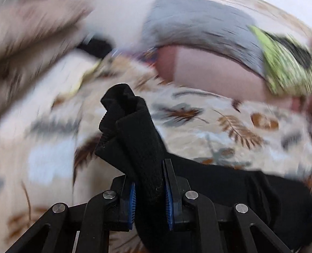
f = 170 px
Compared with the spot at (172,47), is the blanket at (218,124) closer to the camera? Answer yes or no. Yes.
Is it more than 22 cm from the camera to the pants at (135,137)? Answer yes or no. No.
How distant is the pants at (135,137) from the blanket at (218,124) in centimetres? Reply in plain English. ~34.4 cm
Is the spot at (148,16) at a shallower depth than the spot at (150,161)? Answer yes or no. No.
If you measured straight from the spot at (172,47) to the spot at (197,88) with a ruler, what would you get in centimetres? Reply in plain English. My estimate is 21.5 cm.
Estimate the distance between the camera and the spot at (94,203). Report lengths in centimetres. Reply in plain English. About 6.9 cm.
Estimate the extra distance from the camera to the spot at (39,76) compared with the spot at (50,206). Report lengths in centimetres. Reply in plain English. 20.2 cm farther.
